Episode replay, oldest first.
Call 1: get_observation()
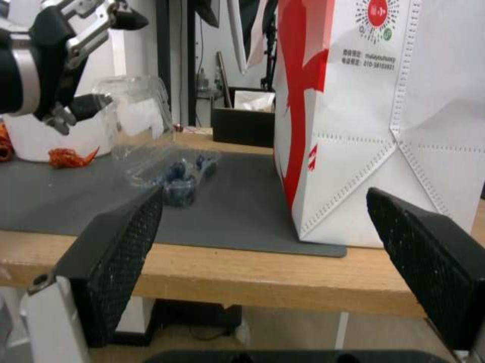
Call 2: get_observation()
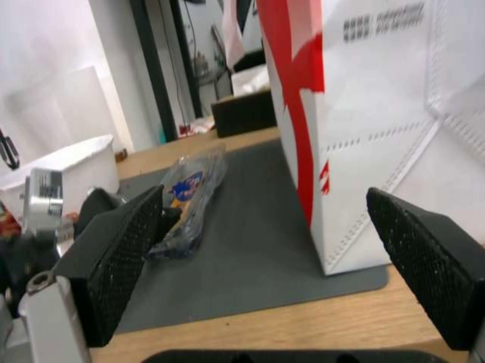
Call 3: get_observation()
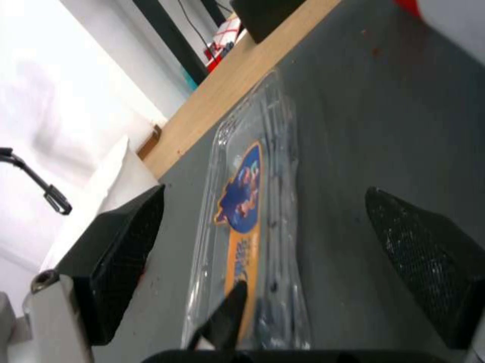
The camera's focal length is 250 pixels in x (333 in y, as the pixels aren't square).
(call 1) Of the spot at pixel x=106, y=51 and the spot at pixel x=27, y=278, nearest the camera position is the spot at pixel x=27, y=278.
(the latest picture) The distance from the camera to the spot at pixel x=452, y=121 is 0.157 metres.
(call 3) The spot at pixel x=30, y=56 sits 0.596 metres from the camera.
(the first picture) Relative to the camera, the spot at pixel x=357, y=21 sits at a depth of 0.239 metres.
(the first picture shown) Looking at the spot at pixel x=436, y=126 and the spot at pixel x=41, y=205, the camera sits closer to the spot at pixel x=436, y=126.
